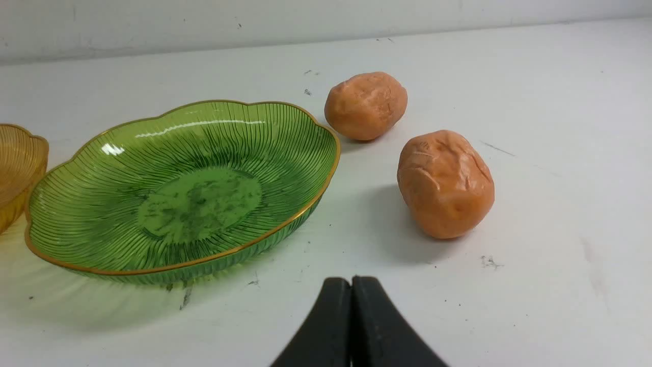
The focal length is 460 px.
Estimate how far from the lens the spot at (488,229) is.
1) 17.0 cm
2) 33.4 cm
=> 2
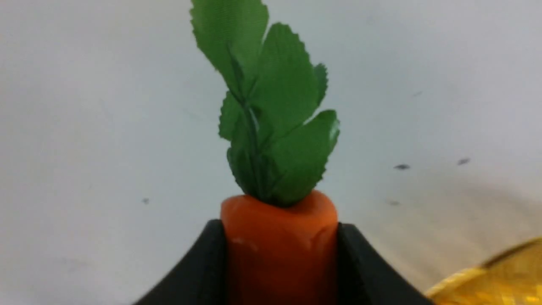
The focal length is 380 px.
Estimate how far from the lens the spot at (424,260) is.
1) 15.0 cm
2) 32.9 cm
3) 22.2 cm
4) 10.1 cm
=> 3
